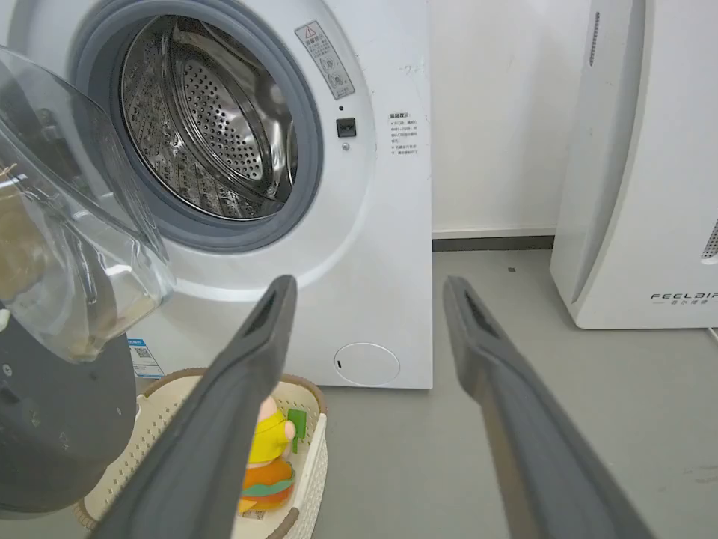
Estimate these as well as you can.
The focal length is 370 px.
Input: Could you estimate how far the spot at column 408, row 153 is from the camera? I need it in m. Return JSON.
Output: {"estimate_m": 0.418}
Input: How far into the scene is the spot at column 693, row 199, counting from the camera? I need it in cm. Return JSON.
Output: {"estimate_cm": 54.6}
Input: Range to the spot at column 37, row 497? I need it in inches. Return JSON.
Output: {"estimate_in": 8.0}
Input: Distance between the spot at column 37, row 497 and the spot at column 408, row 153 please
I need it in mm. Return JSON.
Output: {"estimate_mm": 416}
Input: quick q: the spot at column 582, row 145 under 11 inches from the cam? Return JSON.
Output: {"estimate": false}
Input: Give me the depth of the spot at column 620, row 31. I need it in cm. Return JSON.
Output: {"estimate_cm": 49.5}
